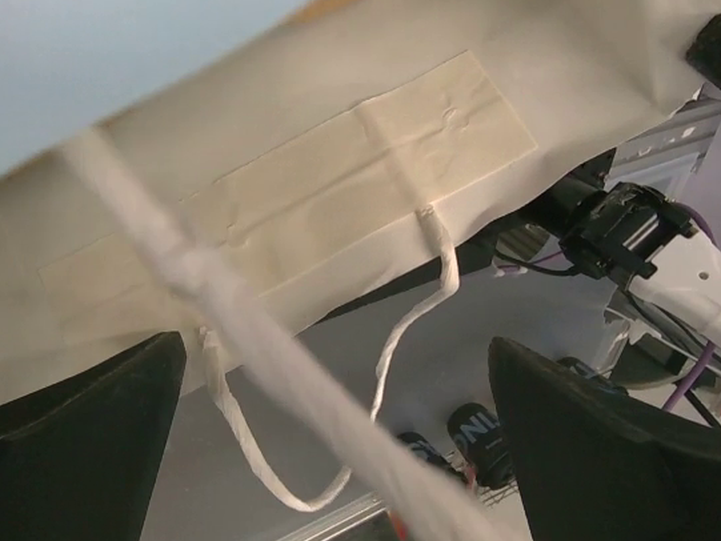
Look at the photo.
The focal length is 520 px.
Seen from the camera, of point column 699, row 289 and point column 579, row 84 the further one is point column 699, row 289.
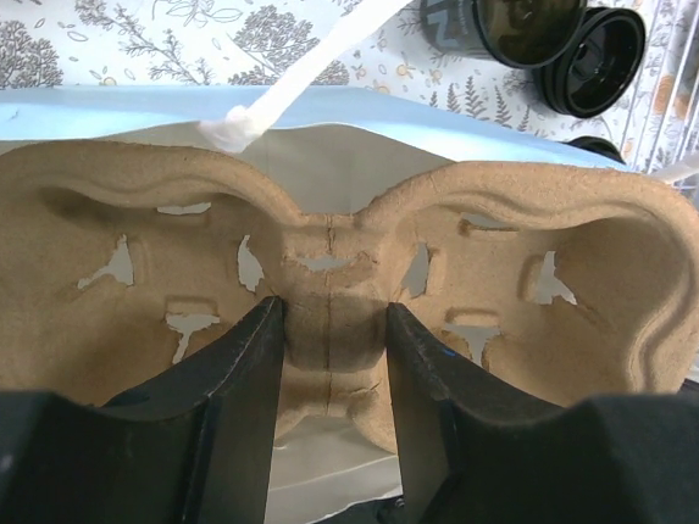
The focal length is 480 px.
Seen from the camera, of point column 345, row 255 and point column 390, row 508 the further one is point column 390, row 508.
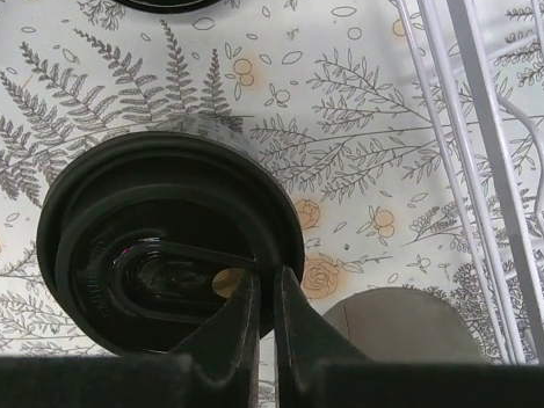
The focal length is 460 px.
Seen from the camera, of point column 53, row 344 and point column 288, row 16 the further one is point column 53, row 344.
